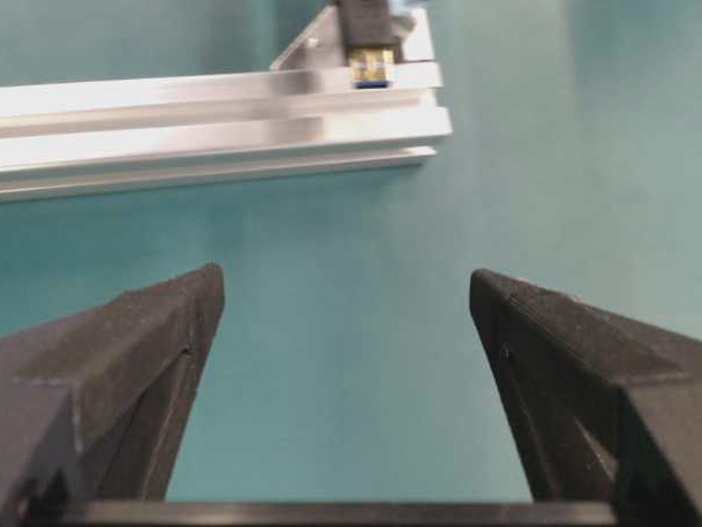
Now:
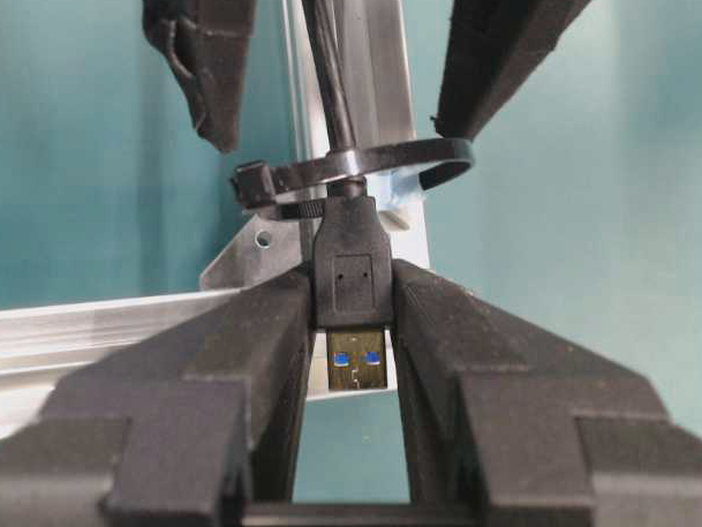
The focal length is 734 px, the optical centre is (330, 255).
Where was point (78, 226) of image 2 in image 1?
[177, 59]
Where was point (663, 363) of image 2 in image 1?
[609, 160]
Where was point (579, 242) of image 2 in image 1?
[537, 76]
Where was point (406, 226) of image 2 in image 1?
[411, 28]
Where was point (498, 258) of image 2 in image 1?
[478, 86]
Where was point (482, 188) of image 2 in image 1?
[462, 39]
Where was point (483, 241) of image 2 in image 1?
[466, 74]
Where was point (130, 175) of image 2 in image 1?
[212, 27]
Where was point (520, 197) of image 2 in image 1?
[491, 46]
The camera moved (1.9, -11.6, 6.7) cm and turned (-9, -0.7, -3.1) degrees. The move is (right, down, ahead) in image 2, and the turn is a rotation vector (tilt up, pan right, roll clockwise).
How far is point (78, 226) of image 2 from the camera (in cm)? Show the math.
Match in image 1: (177, 59)
Lens distortion: small
Without the rotation = (177, 59) rotated by (9, 0.7, 3.1) degrees = (192, -79)
Parallax in y = -79 - 226 = -305 px
Pixels from centre = -79 - 255 = -334 px
Depth = (focal length · move down - pixels from centre · move ahead) / parallax = (734 · (-11.6) - (-334) · 6.7) / (-305) = (-8514.4 - (-2237.8)) / (-305) = -6276.6 / (-305) = 20.6 cm
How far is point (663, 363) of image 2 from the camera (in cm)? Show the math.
Match in image 1: (609, 160)
Lens distortion: small
Without the rotation = (609, 160) rotated by (9, 0.7, 3.1) degrees = (637, 55)
Parallax in y = 55 - 363 = -308 px
Pixels from centre = 55 - 255 = -200 px
Depth = (focal length · move down - pixels from centre · move ahead) / parallax = (734 · (-11.6) - (-200) · 6.7) / (-308) = (-8514.4 - (-1340)) / (-308) = -7174.4 / (-308) = 23.3 cm
